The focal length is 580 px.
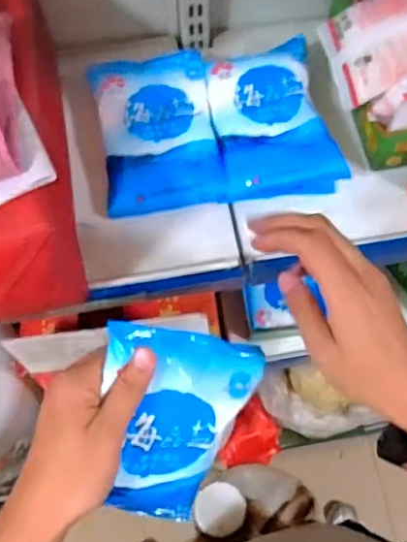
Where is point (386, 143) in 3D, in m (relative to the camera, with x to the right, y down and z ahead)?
(0.177, -0.123, 0.561)

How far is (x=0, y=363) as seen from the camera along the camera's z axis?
778mm

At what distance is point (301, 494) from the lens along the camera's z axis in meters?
1.076

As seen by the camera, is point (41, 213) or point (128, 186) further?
point (128, 186)

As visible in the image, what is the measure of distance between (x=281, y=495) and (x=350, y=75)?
0.793 metres

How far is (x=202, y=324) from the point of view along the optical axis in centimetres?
59.1

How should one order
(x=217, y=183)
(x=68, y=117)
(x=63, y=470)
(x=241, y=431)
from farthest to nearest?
(x=241, y=431)
(x=68, y=117)
(x=217, y=183)
(x=63, y=470)

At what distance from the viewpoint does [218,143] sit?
0.571 meters

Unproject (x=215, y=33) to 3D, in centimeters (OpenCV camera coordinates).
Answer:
(1.4, -26.8, 67.1)

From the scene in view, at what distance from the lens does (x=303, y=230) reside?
0.368 m

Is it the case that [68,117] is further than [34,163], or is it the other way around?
[68,117]

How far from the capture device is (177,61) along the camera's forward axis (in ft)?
1.994

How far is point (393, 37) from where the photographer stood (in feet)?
1.764

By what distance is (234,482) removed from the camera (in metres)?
1.048

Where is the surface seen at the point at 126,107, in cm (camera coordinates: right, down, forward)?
(-7.5, -15.9, 57.9)

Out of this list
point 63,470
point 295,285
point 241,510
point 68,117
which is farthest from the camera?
point 241,510

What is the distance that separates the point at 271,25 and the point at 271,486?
785 mm

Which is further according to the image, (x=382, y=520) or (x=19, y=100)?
(x=382, y=520)

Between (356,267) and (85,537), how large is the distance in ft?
3.883

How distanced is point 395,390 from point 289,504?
0.799m

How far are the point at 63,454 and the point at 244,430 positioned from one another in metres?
0.958

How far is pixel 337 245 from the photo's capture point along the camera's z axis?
1.193ft

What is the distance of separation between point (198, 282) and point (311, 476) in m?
1.082
